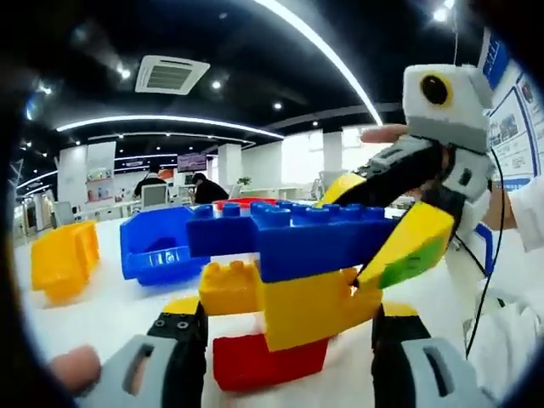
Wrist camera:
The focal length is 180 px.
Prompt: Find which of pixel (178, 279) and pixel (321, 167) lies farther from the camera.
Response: Pixel (321, 167) is more distant.

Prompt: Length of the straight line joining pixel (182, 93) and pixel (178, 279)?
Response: ~117.8 inches

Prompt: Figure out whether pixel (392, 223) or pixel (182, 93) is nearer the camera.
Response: pixel (392, 223)

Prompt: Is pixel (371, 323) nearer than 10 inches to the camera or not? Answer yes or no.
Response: Yes.

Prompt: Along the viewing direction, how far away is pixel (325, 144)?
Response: 180.9 inches from the camera.

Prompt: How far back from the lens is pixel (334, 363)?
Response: About 3.5 inches.

